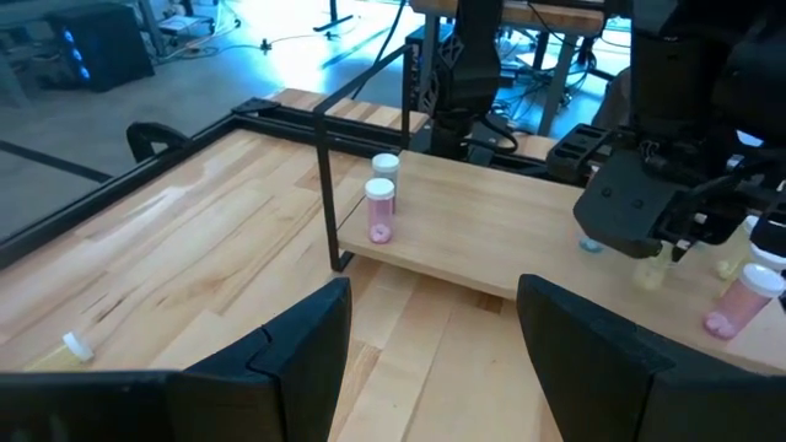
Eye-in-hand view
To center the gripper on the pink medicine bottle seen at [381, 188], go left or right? Left.
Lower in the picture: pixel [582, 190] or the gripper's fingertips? The gripper's fingertips.
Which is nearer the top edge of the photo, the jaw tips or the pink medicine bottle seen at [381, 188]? The pink medicine bottle seen at [381, 188].
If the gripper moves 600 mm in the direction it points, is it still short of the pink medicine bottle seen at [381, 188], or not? No.
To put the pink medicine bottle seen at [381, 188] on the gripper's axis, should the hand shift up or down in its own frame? Down.
